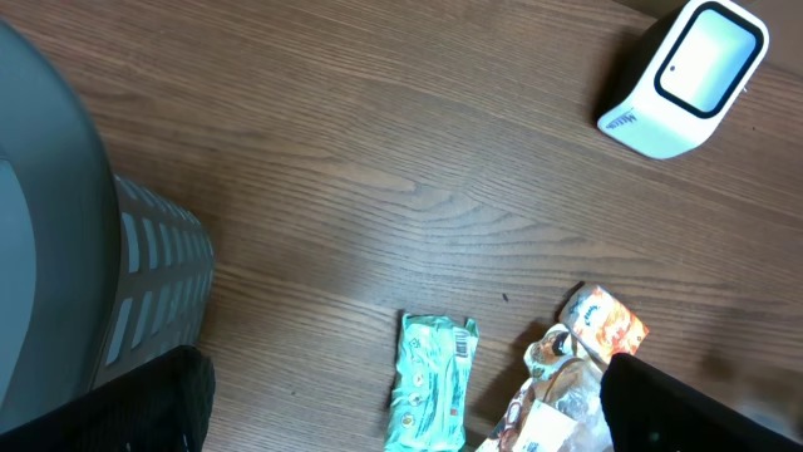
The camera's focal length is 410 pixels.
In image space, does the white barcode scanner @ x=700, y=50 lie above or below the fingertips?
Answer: above
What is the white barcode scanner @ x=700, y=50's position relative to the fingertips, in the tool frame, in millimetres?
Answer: right by 264, up by 55, forward by 321
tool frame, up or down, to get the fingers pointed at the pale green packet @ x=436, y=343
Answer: down
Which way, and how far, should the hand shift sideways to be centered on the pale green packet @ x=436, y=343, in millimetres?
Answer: right by 30
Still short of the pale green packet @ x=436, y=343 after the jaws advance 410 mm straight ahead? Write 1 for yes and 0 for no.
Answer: 0
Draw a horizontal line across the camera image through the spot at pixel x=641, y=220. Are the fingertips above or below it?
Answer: below
